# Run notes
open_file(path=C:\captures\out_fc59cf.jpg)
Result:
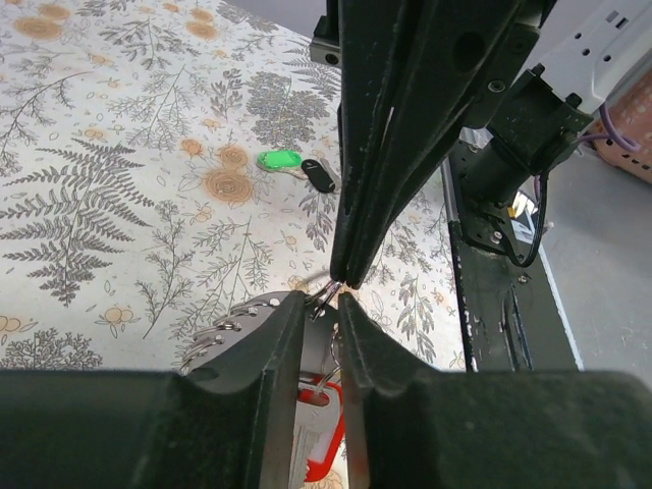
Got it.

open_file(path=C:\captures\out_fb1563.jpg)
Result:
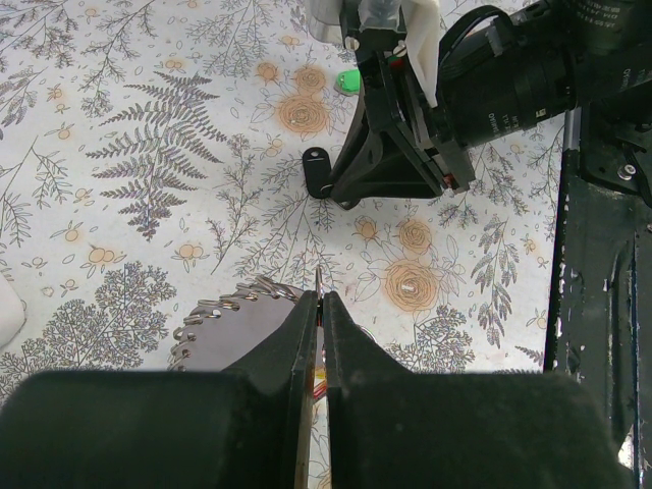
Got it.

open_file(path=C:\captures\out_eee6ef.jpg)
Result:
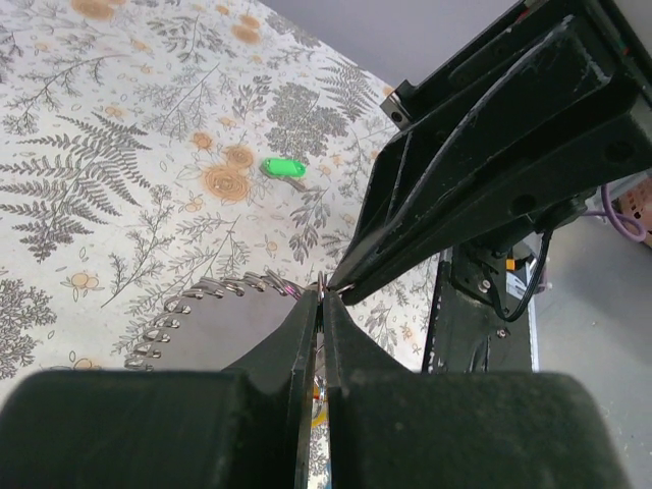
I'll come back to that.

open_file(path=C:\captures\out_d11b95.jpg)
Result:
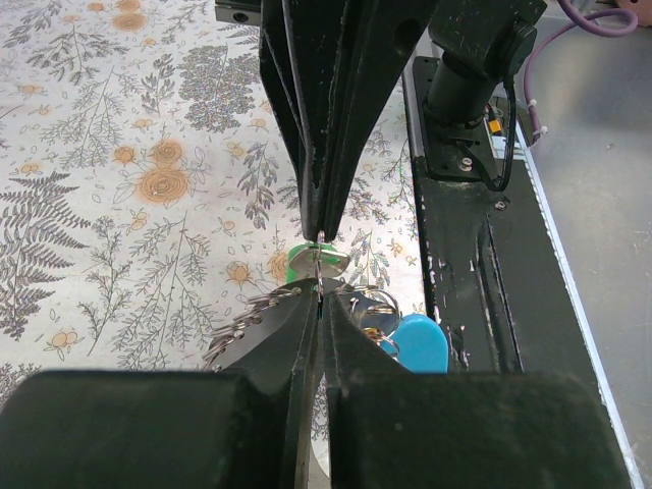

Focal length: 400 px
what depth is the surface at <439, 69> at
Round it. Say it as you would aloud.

Forty centimetres.

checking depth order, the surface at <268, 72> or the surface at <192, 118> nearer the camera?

The surface at <268, 72>.

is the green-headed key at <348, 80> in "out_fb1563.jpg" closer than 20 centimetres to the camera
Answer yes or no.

No.

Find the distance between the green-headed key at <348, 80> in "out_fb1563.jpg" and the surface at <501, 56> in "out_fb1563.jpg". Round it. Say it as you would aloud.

Eighteen centimetres.

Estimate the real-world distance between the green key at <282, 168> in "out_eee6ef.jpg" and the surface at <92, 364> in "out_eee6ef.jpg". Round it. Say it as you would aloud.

Twenty-five centimetres.

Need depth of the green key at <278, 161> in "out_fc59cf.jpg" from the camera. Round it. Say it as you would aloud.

Forty centimetres.

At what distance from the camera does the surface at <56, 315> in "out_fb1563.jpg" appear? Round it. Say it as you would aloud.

Twenty-five centimetres.

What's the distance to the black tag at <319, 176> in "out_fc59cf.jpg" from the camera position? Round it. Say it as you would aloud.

Forty-one centimetres.

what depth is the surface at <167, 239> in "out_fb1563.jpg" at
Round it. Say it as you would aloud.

Twenty-eight centimetres.

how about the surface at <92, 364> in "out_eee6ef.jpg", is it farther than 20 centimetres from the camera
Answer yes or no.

Yes.

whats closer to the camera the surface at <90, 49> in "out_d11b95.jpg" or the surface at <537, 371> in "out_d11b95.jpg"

The surface at <537, 371> in "out_d11b95.jpg".

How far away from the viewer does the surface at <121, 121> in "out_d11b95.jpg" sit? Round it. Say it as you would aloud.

Forty centimetres.

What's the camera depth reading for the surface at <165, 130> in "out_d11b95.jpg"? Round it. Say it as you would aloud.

Thirty-nine centimetres.

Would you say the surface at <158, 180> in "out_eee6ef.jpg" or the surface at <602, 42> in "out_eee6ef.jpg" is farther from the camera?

The surface at <158, 180> in "out_eee6ef.jpg".

